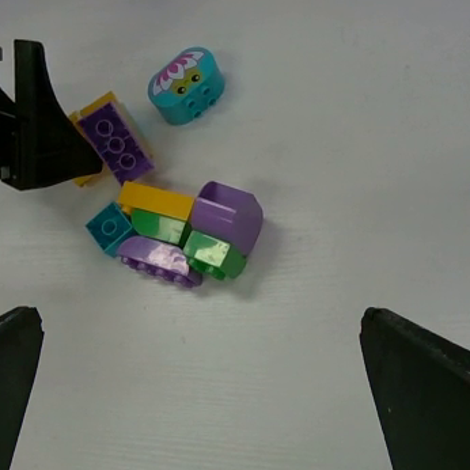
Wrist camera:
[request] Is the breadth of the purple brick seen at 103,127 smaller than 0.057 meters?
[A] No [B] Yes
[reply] [B] Yes
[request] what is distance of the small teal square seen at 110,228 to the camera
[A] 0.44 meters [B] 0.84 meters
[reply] [A] 0.44 meters
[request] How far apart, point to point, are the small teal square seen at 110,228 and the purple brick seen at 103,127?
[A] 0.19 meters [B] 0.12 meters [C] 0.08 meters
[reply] [C] 0.08 meters
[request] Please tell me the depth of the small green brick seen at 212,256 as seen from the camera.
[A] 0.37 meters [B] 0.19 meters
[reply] [A] 0.37 meters
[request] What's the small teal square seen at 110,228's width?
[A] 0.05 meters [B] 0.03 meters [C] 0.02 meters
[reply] [B] 0.03 meters
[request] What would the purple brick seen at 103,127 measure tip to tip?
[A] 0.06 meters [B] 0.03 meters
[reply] [A] 0.06 meters
